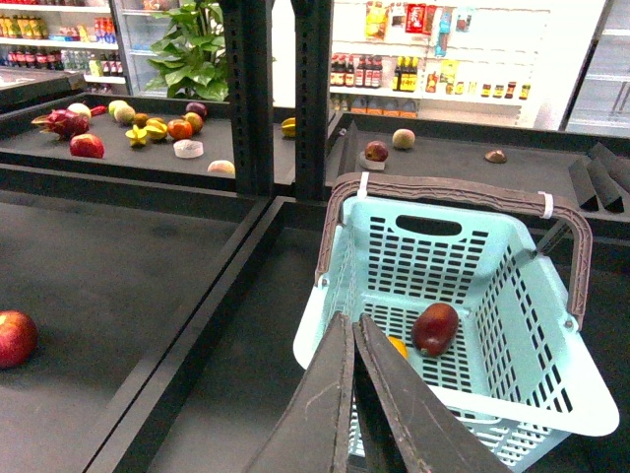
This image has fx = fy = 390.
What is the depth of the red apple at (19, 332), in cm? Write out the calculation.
Actual size: about 7.9 cm
Endpoints: (19, 310), (19, 365)
Size in the image = 365 - 310 = 55 px
Distance from the camera = focal length * actual size / size in the image = 390 * 7.9 / 55 = 56.0 cm
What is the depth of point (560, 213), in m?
0.414
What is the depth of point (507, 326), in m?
0.544
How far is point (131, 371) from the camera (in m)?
0.568
